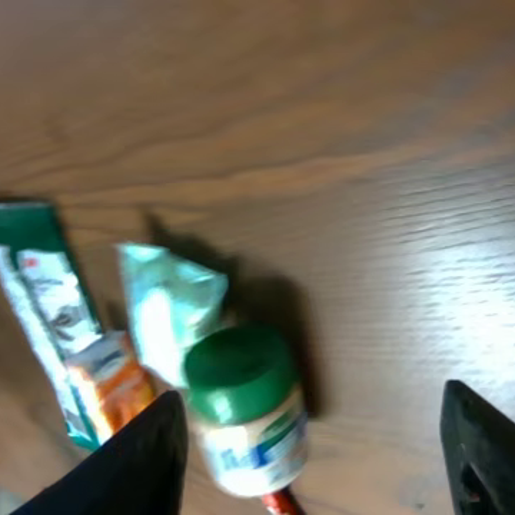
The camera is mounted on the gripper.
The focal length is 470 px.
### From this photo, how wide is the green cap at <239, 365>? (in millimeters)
It's about 61 millimeters across.

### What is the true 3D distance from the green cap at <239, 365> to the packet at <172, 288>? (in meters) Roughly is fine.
The distance is about 0.07 meters.

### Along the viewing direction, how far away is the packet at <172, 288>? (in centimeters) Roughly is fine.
Approximately 29 centimeters.

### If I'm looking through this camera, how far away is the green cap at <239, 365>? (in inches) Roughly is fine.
It's about 10 inches away.

